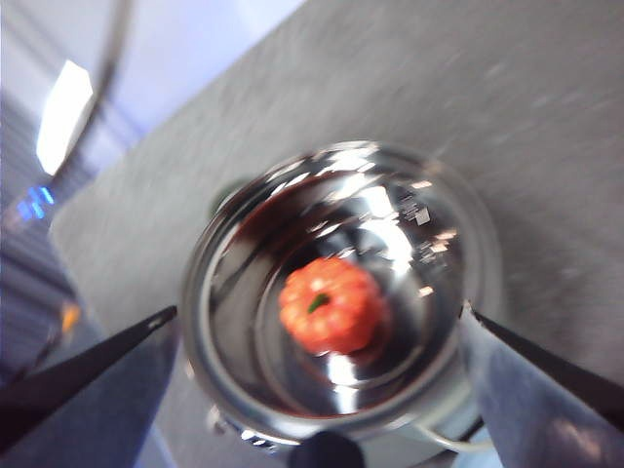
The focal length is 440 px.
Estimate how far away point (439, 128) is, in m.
0.53
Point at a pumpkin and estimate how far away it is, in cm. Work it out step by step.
Position in the image: (330, 303)
Opposite edges: (288, 332), (375, 284)
Apparent size = sqrt((375 - 288)**2 + (332 - 284)**2) = 99 px
Physical size ~ 7.8 cm
Depth = focal length * physical size / apparent size = 440 * 7.8 / 99 = 34.7 cm
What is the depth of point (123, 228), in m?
0.64
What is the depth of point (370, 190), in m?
0.37
